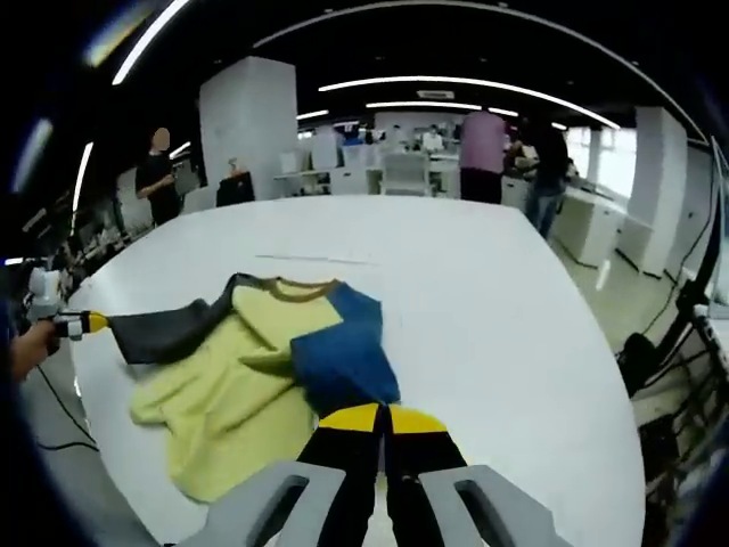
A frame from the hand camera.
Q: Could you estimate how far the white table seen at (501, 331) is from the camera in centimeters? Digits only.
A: 30.6
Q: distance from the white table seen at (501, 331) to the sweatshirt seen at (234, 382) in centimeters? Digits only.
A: 35.7
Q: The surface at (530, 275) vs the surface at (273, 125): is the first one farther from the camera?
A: no
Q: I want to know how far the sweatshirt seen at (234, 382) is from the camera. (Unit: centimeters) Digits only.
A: 24.1
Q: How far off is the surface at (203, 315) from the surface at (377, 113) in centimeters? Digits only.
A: 672.6
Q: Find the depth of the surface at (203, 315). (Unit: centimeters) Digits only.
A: 33.1
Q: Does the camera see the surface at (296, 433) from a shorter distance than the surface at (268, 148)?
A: yes
